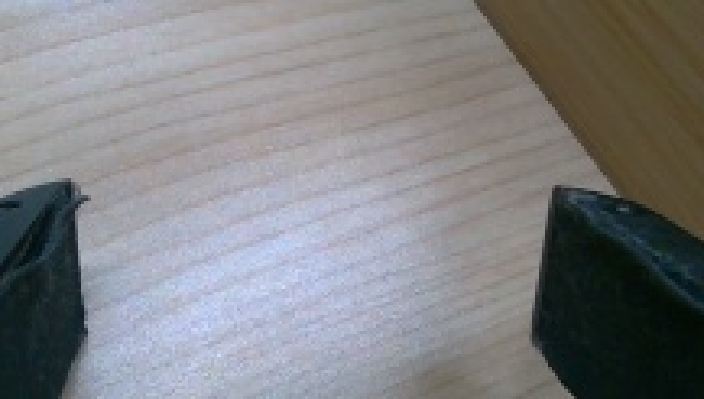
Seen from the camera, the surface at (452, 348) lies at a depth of 12 cm.
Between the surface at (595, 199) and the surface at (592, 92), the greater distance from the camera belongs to the surface at (592, 92).
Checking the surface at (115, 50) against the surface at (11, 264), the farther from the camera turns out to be the surface at (115, 50).
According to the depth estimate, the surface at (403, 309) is 12 cm from the camera.
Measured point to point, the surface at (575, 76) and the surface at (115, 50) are 9 cm apart.
